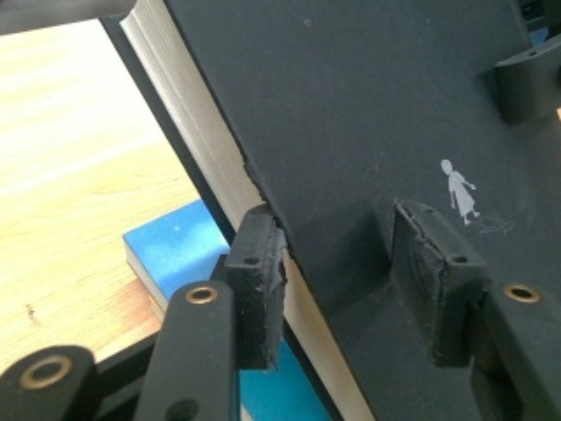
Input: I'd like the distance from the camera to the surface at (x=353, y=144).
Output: 101 millimetres
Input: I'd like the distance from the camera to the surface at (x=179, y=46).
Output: 98 millimetres
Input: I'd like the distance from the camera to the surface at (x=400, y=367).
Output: 101 millimetres
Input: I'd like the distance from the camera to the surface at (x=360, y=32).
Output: 107 millimetres
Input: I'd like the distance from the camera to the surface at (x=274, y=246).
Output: 81 millimetres
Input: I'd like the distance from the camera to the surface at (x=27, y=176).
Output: 277 millimetres
